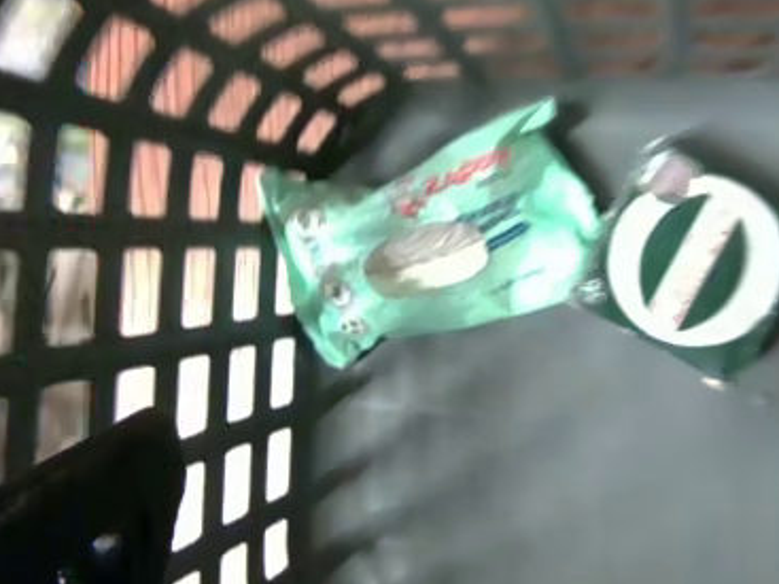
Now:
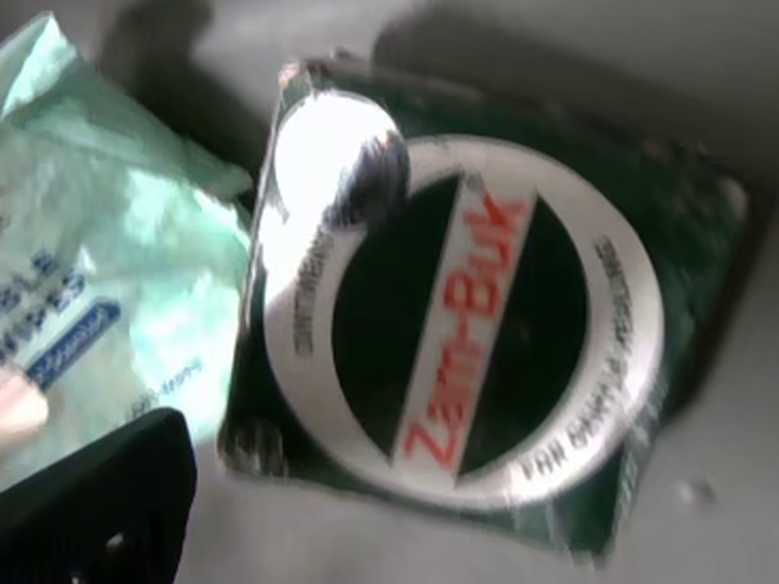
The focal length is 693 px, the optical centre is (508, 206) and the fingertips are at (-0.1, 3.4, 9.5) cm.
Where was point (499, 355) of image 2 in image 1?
[711, 274]
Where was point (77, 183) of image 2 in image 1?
[532, 169]
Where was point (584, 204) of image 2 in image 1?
[759, 217]
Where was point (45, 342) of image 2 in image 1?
[497, 232]
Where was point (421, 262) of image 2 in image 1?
[683, 226]
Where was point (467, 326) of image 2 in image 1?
[699, 257]
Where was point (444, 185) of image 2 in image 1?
[700, 197]
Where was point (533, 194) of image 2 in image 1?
[737, 210]
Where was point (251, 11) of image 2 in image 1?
[607, 120]
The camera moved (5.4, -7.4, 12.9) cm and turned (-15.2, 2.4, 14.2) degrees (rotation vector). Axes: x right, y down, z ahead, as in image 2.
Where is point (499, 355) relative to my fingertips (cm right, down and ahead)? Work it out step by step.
Same point in image 1: (711, 274)
Lens distortion: small
With the camera's turn undone = (711, 274) rotated by (15.2, -2.4, -14.2) degrees = (671, 42)
Disparity in y = 42 - 355 = -313 px
Pixels from centre = 42 - 206 = -164 px
Depth = (focal length * move down - pixels from centre * move ahead) / disparity = (693 * (-7.4) - (-164) * 12.9) / (-313) = (-5128.2 - (-2115.6)) / (-313) = -3012.6 / (-313) = 9.6 cm
Right of the camera = (x - centre x) * depth / focal length = (499 - 508) * 9.6 / 693 = -0.1 cm
Down from the camera = (y - centre y) * depth / focal length = (355 - 206) * 9.6 / 693 = 2.1 cm
Offset = (right, down, depth) - fingertips = (-0.1, 2.1, 9.6) - (-0.1, 3.4, 9.5) = (0.0, -1.3, 0.1) cm
Between the fingers? maybe
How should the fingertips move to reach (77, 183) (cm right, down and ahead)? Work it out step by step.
Same point in image 1: (532, 169)
Lens distortion: small
With the camera's turn undone = (532, 169) rotated by (15.2, -2.4, -14.2) degrees = (470, -22)
Disparity in x = 470 - 77 = 393 px
Pixels from centre = 470 - 508 = -38 px
Depth = (focal length * move right - pixels from centre * move ahead) / disparity = (693 * 5.4 - (-38) * 12.9) / 393 = (3742.2 - (-490.2)) / 393 = 4232.4 / 393 = 10.8 cm
Right of the camera = (x - centre x) * depth / focal length = (77 - 508) * 10.8 / 693 = -6.7 cm
Down from the camera = (y - centre y) * depth / focal length = (183 - 206) * 10.8 / 693 = -0.4 cm
Offset = (right, down, depth) - fingertips = (-6.7, -0.4, 10.8) - (-0.1, 3.4, 9.5) = (-6.6, -3.8, 1.3) cm
Between the fingers? no
